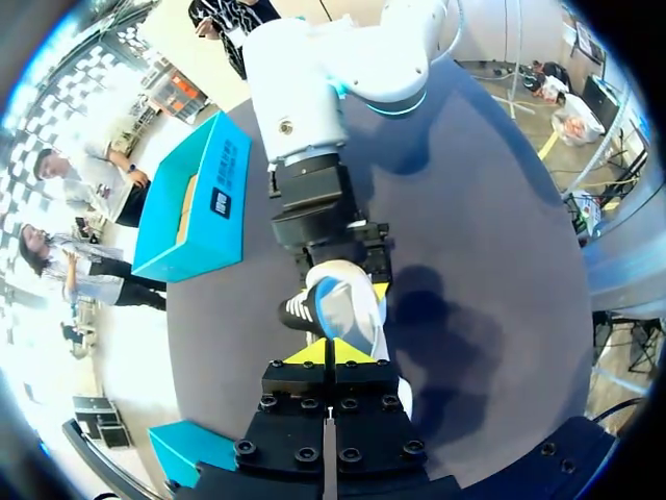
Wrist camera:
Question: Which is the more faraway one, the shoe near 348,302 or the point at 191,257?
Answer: The point at 191,257

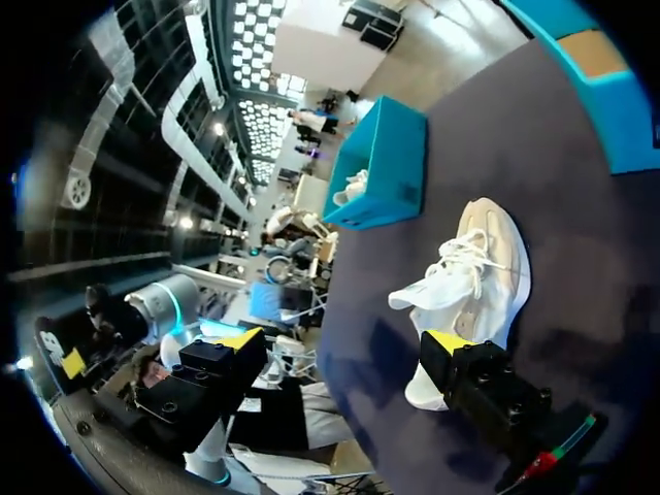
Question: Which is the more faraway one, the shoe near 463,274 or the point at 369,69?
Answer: The point at 369,69

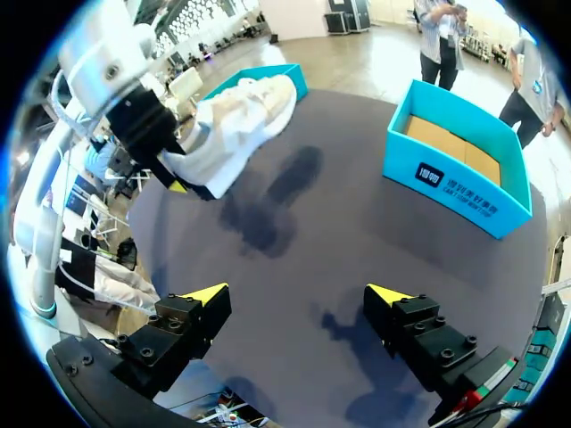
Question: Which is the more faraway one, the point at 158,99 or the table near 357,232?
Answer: The table near 357,232

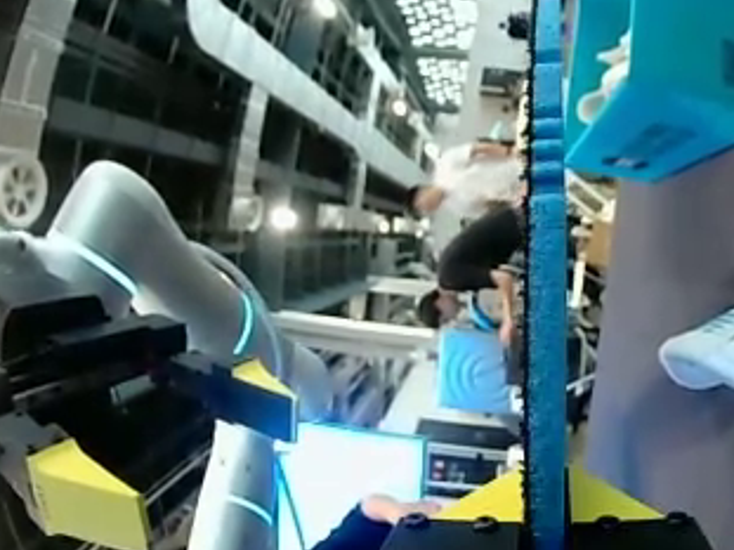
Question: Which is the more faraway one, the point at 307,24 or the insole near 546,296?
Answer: The point at 307,24

